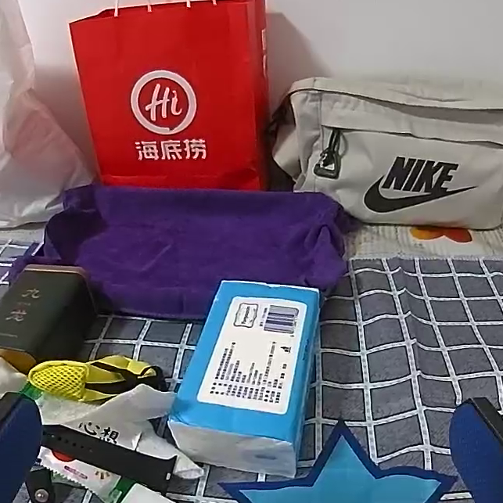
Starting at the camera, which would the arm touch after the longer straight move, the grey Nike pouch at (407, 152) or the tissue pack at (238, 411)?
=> The grey Nike pouch.
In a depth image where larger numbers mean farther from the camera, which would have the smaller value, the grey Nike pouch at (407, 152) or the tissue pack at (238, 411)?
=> The tissue pack.
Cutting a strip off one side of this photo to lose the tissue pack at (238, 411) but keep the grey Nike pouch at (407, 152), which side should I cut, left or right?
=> Left.
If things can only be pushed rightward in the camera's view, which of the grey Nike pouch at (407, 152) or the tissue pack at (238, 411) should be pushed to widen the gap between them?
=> The grey Nike pouch.
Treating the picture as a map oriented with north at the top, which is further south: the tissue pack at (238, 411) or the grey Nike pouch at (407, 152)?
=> The tissue pack.
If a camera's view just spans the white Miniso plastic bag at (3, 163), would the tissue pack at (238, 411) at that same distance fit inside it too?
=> Yes.
